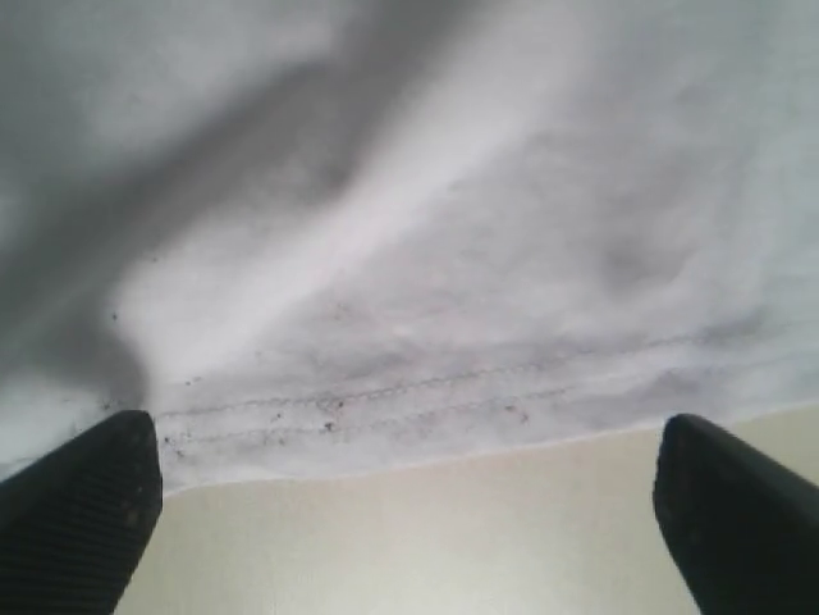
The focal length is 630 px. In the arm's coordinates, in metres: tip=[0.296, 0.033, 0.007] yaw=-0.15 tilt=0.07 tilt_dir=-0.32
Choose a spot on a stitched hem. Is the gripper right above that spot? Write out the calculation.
Stitched hem: at (448, 386)
Spot straight below the gripper: (395, 375)
Offset right in the image: about 0.013 m
Offset up in the image: about -0.003 m
Image right, in the arm's axes = (cos(yaw), sin(yaw)) = (cos(-0.15), sin(-0.15)) = (0.989, -0.149)
Image up, in the arm's axes = (-sin(yaw), cos(yaw)) = (0.149, 0.989)
Move = offset right * image right + offset up * image up = 0.013 * (0.989, -0.149) + (-0.003) * (0.149, 0.989) = (0.012, -0.005) m
Target = tip + move = (0.296, 0.033) + (0.012, -0.005) = (0.308, 0.028) m
Length of the move = sqrt(0.012^2 + (-0.005)^2) = 0.013 m
Lined up (within 0.02 m)? 0.013 < 0.02, so yes
